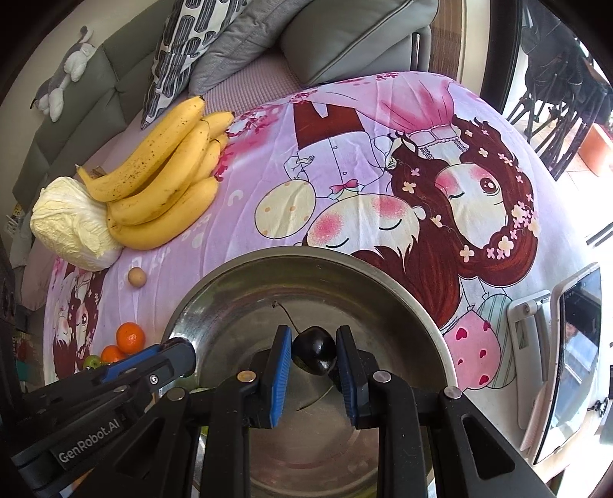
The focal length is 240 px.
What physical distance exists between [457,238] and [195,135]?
27.5cm

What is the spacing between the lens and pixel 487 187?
0.17 meters

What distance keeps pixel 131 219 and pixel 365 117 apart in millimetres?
300

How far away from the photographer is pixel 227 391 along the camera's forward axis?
0.07m

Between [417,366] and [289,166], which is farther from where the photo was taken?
[289,166]

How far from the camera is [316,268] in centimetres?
16.4

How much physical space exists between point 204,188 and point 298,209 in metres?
0.12

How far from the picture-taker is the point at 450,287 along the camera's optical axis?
0.15 meters

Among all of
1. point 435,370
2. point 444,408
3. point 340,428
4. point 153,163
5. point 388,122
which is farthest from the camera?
point 388,122

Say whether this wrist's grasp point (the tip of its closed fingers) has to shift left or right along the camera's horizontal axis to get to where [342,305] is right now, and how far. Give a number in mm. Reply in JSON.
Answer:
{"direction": "right", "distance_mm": 22}

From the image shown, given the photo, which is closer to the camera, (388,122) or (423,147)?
(423,147)

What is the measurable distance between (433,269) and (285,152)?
0.649 ft

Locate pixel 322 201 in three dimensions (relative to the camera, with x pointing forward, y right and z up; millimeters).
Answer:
(201, 10, 60)

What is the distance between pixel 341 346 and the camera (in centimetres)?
10.2

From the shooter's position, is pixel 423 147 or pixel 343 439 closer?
pixel 343 439

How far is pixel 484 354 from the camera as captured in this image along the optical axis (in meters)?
0.13

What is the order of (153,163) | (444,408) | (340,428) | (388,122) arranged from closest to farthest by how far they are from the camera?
(444,408) < (340,428) < (153,163) < (388,122)

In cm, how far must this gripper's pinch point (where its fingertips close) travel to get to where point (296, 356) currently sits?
1.5

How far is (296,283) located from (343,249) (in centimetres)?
4.5

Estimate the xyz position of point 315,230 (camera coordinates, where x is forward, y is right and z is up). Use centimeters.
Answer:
(19.3, 0.4, 3.3)

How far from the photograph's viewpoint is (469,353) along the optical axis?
0.14 metres

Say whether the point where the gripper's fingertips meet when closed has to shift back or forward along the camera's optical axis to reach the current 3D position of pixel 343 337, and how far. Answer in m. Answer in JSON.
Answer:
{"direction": "back", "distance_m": 0.022}

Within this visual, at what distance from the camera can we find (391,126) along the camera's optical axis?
22.0cm

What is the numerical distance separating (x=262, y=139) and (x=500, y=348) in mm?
335

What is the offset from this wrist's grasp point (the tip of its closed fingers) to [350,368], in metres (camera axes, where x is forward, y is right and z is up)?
(-0.045, 0.014, -0.001)

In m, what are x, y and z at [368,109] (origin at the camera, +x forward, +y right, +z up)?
(0.238, 0.072, 0.201)

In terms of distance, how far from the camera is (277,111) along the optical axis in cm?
28.3
